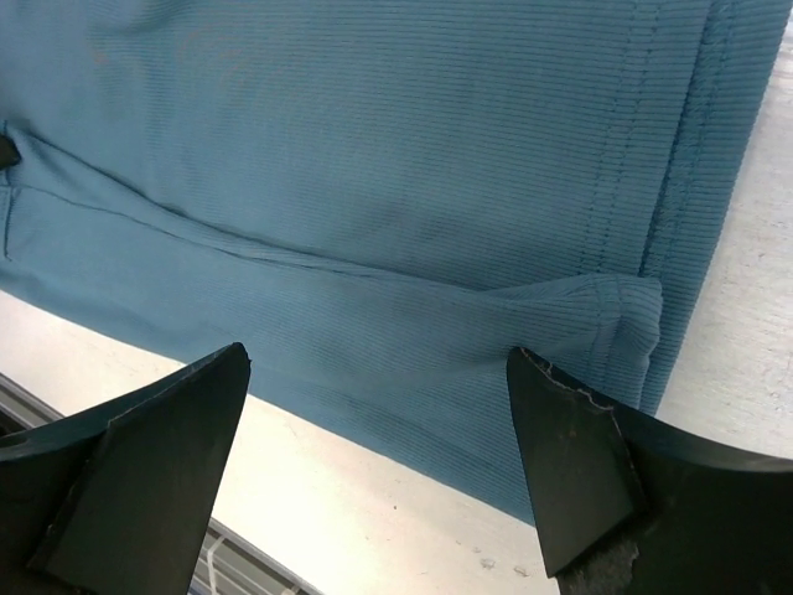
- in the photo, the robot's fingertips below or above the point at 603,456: above
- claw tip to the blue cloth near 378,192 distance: 61 mm
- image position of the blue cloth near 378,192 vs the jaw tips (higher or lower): higher
